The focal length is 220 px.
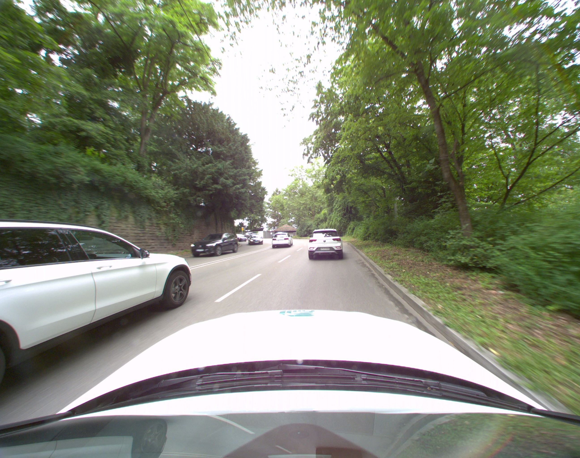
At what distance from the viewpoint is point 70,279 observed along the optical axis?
2.48 metres

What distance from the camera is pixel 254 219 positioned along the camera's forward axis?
2262 inches

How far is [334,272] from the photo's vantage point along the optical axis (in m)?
7.57

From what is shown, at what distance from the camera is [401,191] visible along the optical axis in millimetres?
15224

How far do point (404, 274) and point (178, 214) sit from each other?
1647 centimetres

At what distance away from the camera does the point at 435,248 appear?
7.86 m

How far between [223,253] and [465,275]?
1418 cm

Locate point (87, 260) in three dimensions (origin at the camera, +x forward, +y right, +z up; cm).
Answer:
(268, -256, -40)

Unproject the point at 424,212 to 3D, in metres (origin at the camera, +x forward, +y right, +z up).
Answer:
(10.59, 6.38, 0.73)

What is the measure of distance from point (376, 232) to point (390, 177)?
472 cm

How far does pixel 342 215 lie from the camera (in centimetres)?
2971

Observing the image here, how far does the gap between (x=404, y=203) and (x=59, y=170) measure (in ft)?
60.0

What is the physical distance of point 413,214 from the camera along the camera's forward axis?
11.0 meters

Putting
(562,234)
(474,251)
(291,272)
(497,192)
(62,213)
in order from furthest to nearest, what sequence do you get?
1. (62,213)
2. (497,192)
3. (291,272)
4. (474,251)
5. (562,234)

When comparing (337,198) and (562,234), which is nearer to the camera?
(562,234)

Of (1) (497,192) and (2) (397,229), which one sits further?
(2) (397,229)

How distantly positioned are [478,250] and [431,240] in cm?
187

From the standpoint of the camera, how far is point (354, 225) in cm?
2683

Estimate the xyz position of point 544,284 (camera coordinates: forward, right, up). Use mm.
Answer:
(3303, 3807, -848)

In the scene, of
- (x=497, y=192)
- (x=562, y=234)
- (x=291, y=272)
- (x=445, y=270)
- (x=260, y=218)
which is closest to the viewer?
(x=562, y=234)

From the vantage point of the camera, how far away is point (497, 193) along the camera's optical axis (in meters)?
8.33

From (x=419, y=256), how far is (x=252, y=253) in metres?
11.1

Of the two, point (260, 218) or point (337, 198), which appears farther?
point (260, 218)
